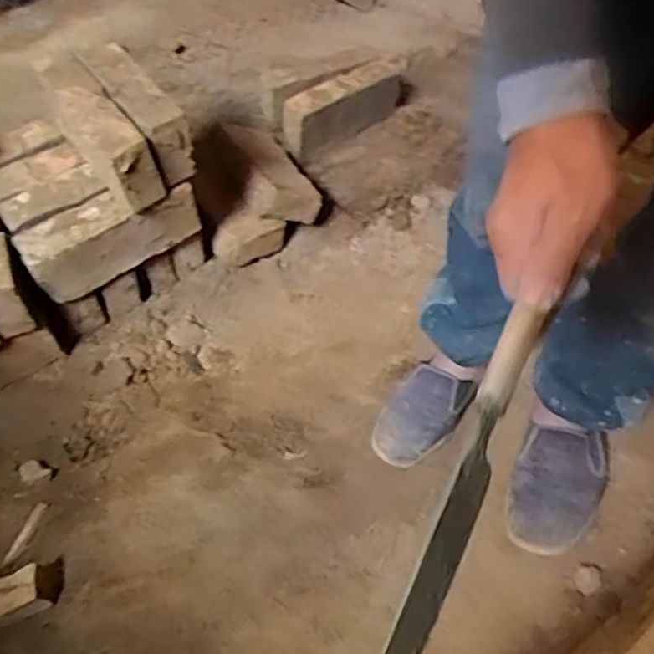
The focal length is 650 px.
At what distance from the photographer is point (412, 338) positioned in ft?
3.502

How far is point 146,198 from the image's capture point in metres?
0.869

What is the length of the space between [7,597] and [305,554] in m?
0.357

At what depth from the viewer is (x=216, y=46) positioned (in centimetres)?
163.1

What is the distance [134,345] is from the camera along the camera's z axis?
1004 mm

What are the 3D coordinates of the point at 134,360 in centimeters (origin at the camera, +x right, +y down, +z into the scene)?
(-29.8, 5.1, 99.6)

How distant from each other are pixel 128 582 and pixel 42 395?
0.325m

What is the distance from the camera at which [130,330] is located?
1055 millimetres

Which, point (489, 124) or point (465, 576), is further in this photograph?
point (465, 576)

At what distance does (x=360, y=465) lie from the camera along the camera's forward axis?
938 mm

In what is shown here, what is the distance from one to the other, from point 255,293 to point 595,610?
25.89 inches

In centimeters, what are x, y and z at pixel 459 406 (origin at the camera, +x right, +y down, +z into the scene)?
(18.4, 11.1, 93.0)

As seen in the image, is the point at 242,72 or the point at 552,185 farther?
the point at 242,72

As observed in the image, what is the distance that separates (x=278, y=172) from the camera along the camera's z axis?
3.588ft

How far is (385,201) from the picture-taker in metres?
1.211

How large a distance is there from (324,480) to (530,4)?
0.690 m

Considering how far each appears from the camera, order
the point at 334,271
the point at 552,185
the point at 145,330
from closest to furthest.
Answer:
the point at 552,185
the point at 145,330
the point at 334,271

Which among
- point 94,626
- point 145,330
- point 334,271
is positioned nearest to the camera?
point 94,626

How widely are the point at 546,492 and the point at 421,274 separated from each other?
17.37 inches

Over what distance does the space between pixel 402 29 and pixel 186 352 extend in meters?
1.068

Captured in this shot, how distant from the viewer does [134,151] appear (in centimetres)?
80.5

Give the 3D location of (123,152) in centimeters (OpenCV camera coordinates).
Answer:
(-25.5, -21.8, 79.2)

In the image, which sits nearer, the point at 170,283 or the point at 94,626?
the point at 94,626
